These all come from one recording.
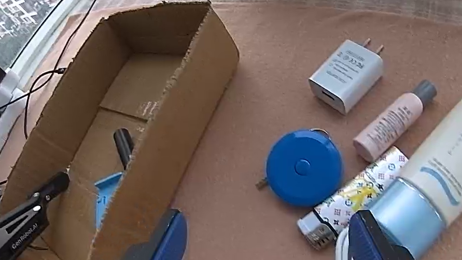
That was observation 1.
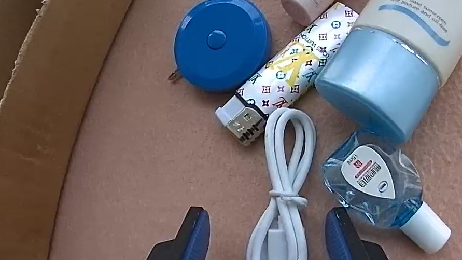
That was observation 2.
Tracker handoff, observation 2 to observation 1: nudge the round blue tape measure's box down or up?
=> Down.
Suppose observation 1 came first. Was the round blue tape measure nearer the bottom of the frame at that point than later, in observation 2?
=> Yes.
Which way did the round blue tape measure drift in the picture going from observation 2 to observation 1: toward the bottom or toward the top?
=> Toward the bottom.
